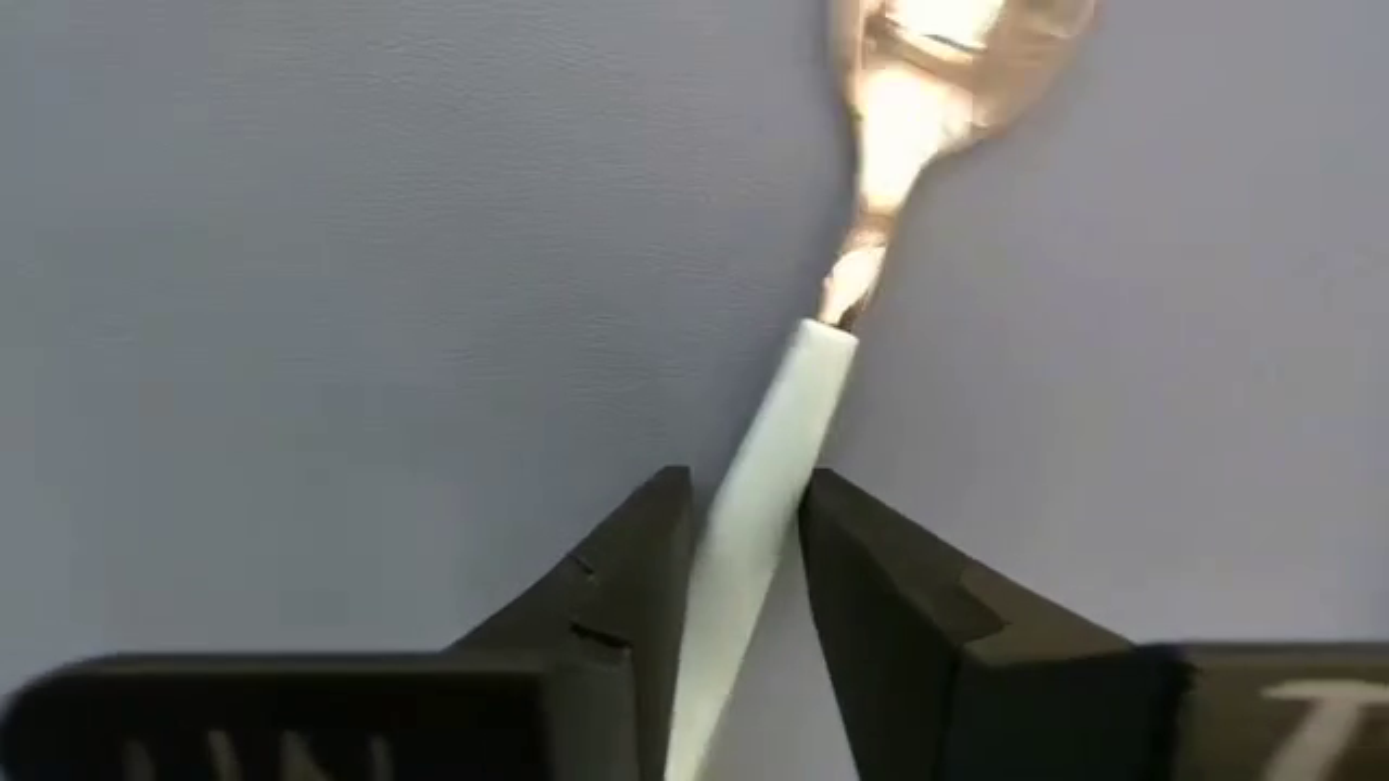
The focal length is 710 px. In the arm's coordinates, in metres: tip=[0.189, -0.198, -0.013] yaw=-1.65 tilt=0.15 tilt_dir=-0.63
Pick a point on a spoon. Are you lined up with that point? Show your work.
Spoon: pixel (801, 402)
Where the gripper would land: (762, 510)
Gap right in the picture: about 0.003 m
Gap up in the picture: about 0.020 m
Picture right, in the arm's axes = (cos(yaw), sin(yaw)) = (cos(-1.65), sin(-1.65)) = (-0.079, -0.997)
Picture up, in the arm's axes = (-sin(yaw), cos(yaw)) = (0.997, -0.079)
Move = gap right * picture right + gap up * picture up = 0.003 * (-0.079, -0.997) + 0.020 * (0.997, -0.079) = (0.020, -0.005) m
Goal = tip + move = (0.189, -0.198) + (0.020, -0.005) = (0.209, -0.203) m
Length of the move = sqrt(0.020^2 + (-0.005)^2) = 0.021 m
Lined up (within 0.02 m)? 0.021 >= 0.02, so no
